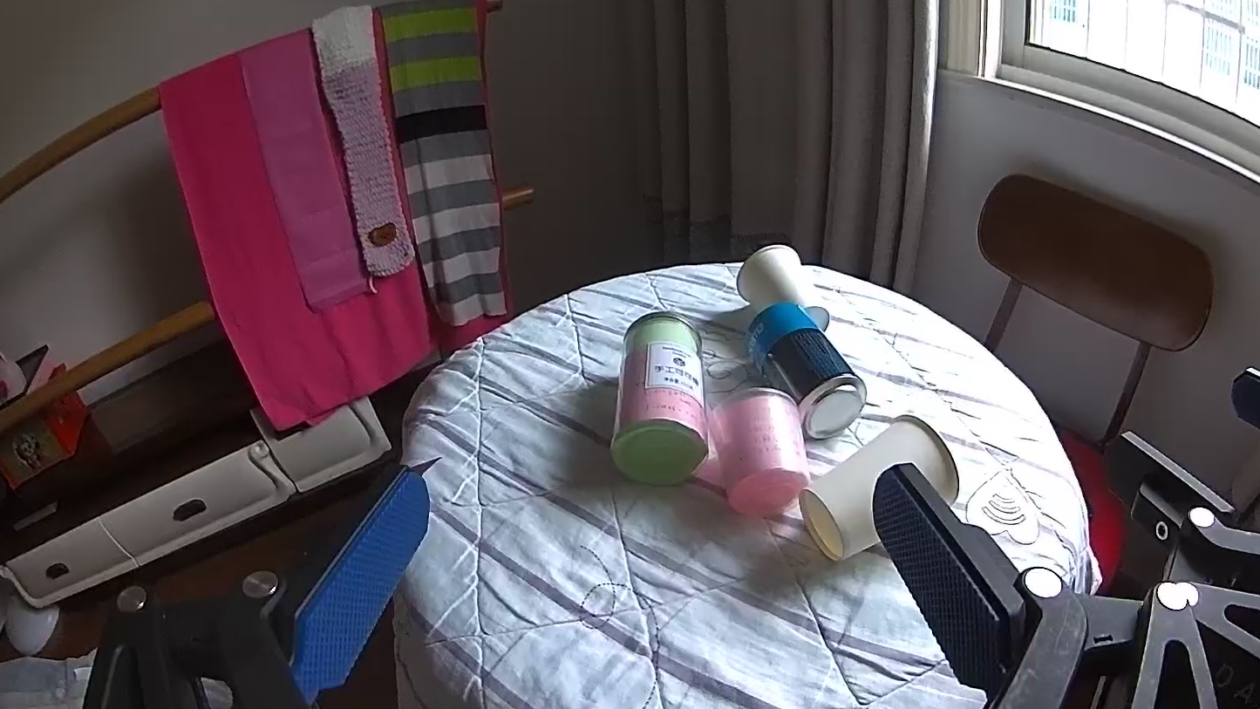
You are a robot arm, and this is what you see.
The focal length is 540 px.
In this gripper camera view, is the green-and-pink can at x=661, y=414 too wide to fit between fingers that open to 9.5 centimetres?
Answer: Nope.
Where the green-and-pink can at x=661, y=414 currently is, that's where the blue-and-black can at x=787, y=347 should go; what's the move in the camera's left/right, up/down and forward/back directions? Give it in cm.
Answer: 10.1 to the left; 3.9 down; 6.7 back
Please say which way the cream paper cup at x=835, y=504 must be moved horizontally for it to be centred in this photo.
Answer: left
Could you work out how the pink cup at x=758, y=438 must move to reach the blue-and-black can at x=787, y=347, in terms of the camera's left/right, up/down and forward/back? Give it in cm.
Answer: 4.0 to the right; 5.2 up; 8.4 forward
